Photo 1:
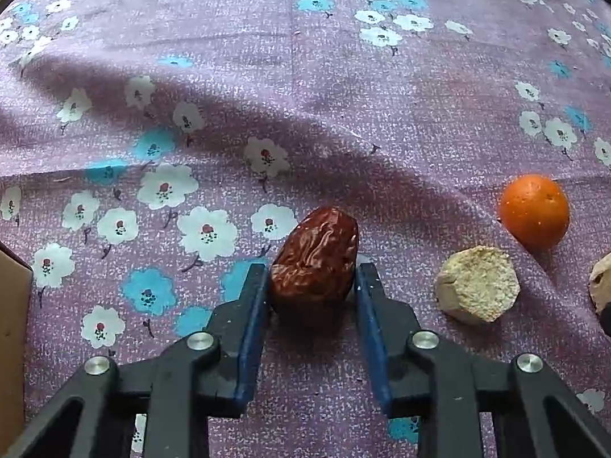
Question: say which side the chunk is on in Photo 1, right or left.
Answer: Right.

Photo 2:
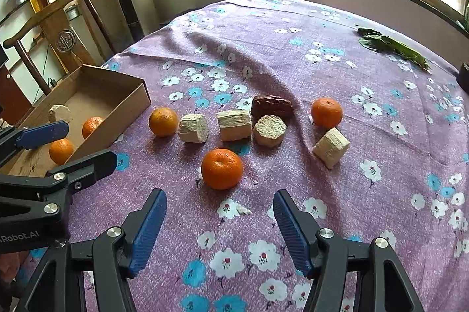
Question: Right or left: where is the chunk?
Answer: Left.

